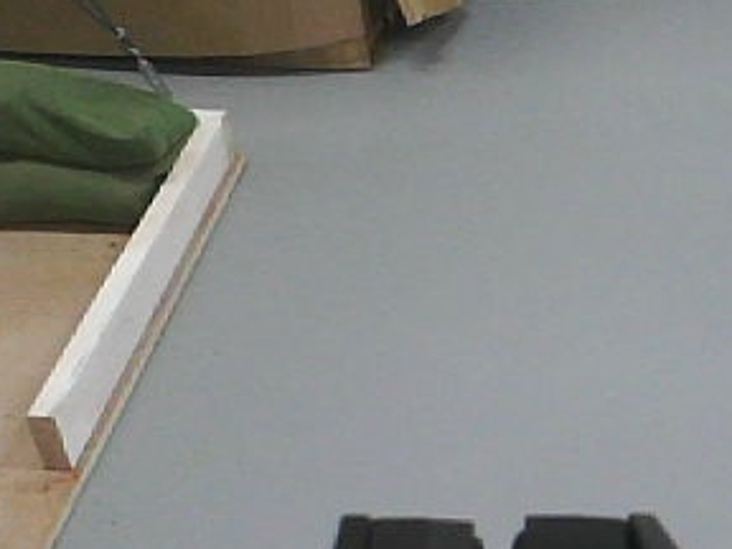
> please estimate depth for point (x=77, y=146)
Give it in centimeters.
173.8 centimeters
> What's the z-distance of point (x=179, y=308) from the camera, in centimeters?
167.7 centimeters
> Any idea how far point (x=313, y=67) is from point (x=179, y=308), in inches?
26.5 inches
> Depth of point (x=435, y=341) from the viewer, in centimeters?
157.1 centimeters
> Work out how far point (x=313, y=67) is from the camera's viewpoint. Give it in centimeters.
219.3 centimeters
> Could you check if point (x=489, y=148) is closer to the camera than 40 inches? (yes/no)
No
